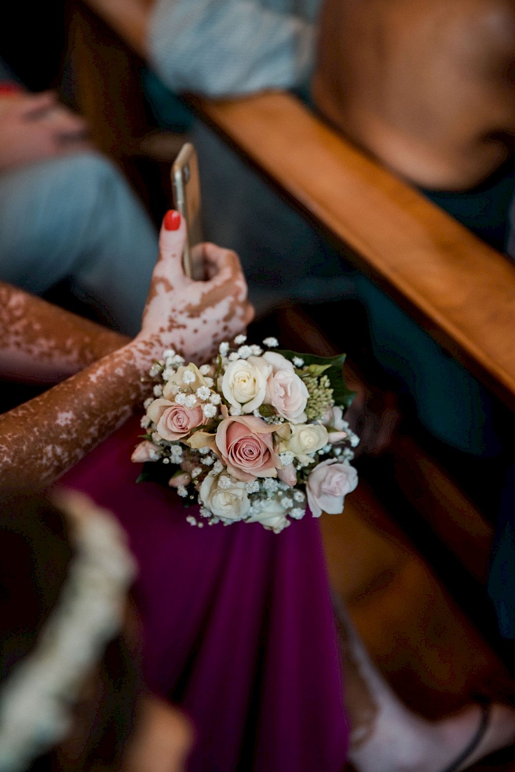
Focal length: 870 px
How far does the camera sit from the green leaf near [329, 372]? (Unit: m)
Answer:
about 0.723 metres
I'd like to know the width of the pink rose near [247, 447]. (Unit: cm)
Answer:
about 6.1 centimetres
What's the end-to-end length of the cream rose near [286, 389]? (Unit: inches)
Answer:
about 2.3 inches
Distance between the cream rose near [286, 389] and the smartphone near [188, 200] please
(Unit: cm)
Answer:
about 23.1 centimetres
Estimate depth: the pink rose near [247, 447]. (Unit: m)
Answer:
about 0.657 metres
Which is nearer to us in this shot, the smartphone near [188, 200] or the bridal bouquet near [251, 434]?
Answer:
the bridal bouquet
